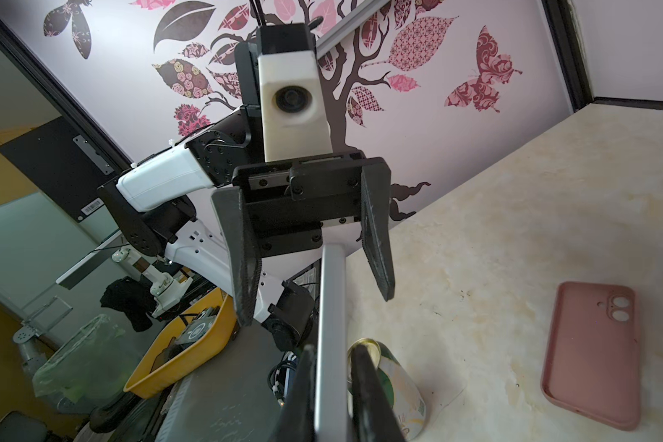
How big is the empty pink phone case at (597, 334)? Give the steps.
Actual span ≈ 15.4 cm
Edge pixels: (589, 417), (602, 284)
Apparent span = √((602 - 589)² + (417 - 284)²) = 134 px
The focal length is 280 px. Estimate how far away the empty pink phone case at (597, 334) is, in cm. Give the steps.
Distance = focal length × actual span / apparent span = 280 × 15.4 / 134 = 32.2 cm
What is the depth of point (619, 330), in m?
0.314
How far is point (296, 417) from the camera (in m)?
0.060
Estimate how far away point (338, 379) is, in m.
0.070
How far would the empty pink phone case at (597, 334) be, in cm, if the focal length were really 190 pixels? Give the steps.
Distance = focal length × actual span / apparent span = 190 × 15.4 / 134 = 21.8 cm
